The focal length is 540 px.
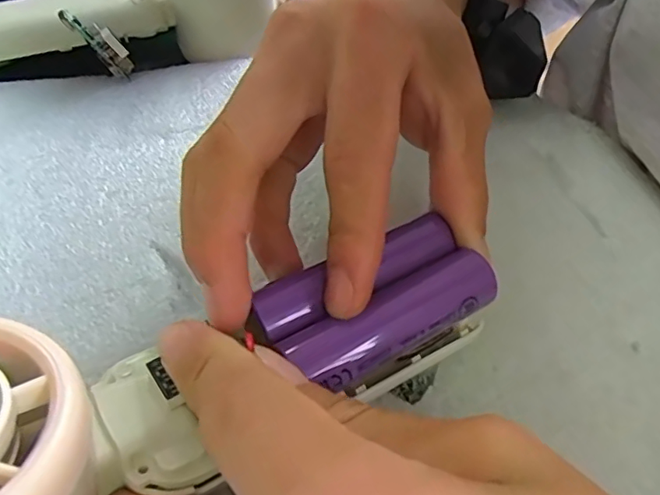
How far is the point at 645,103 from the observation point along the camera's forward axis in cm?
22.3

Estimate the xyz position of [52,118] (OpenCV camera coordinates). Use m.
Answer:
(-0.123, -0.057, 0.245)

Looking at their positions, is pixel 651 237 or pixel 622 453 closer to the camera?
pixel 622 453

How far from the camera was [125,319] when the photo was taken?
0.178m

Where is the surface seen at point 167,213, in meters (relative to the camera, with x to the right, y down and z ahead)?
(-0.062, -0.013, 0.210)

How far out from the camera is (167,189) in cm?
21.9

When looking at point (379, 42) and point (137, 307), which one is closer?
point (379, 42)

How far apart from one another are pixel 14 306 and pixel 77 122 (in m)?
0.100

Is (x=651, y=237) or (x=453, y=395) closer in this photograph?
(x=453, y=395)

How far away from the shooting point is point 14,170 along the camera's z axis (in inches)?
8.65

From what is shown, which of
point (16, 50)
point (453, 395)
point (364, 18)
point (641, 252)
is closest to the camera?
point (364, 18)

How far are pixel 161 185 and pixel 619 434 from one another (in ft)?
0.601

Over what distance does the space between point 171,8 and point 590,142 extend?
21.6 cm

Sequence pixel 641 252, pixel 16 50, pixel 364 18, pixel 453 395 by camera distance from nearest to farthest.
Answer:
pixel 364 18
pixel 453 395
pixel 641 252
pixel 16 50

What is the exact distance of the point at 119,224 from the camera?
205mm

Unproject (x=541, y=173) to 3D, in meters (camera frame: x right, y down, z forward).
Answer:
(0.095, -0.033, 0.240)

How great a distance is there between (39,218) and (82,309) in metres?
0.047

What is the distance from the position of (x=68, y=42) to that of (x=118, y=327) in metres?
0.161

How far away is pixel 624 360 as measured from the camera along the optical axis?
17.6 cm

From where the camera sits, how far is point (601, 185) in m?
0.236

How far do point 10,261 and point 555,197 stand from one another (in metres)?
0.210

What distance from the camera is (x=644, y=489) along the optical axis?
149 mm

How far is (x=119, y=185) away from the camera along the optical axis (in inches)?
8.61
